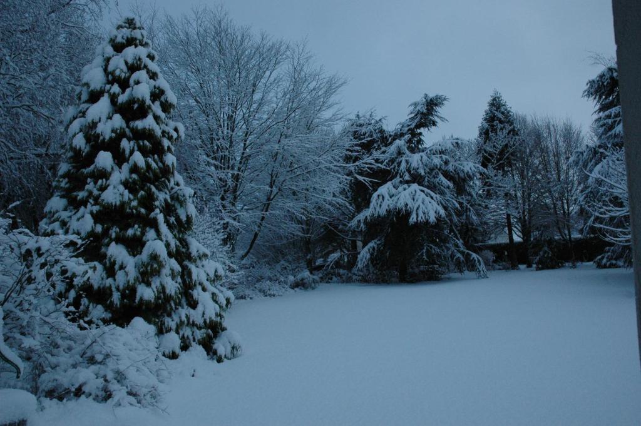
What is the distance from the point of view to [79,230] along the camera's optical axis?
468 cm

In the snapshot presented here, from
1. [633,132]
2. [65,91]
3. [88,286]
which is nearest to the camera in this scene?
[633,132]

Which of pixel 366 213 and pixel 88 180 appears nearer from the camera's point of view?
pixel 88 180

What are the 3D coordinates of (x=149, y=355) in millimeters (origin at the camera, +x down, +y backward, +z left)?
(1307, -3465, 1563)

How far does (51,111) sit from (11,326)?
4671 mm

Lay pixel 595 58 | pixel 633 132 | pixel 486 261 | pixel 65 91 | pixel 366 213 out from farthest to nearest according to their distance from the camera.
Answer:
pixel 486 261, pixel 366 213, pixel 595 58, pixel 65 91, pixel 633 132

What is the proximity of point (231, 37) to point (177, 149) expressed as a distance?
3808mm

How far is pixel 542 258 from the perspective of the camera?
59.3 ft

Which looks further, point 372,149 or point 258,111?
point 372,149

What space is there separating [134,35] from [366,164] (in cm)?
965

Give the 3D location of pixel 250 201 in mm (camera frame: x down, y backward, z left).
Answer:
(-377, -11984, 2231)

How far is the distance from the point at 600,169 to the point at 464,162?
480 cm

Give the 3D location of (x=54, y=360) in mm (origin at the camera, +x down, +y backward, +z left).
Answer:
(1221, -3139, 2210)

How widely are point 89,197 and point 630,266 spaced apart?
14388 millimetres

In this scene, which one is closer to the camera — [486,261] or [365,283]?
[365,283]

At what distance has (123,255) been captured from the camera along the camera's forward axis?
4629 millimetres

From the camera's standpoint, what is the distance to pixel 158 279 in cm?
468

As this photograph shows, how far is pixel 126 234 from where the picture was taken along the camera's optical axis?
4.75 meters

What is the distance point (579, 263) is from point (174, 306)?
70.0 ft

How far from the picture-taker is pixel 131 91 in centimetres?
515

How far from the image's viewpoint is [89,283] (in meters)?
4.45

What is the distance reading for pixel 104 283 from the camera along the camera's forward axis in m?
4.51

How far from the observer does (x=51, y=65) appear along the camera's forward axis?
18.2ft
